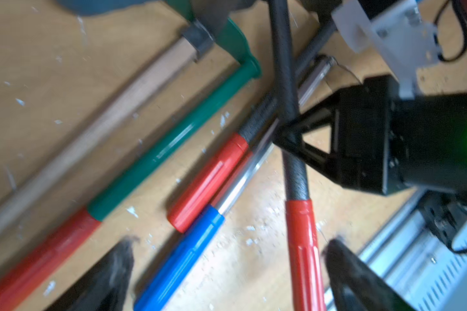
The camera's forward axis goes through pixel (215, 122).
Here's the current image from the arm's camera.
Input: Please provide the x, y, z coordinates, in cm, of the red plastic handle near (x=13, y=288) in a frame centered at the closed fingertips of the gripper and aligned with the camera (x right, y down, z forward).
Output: (-17.6, 7.7, 8.7)
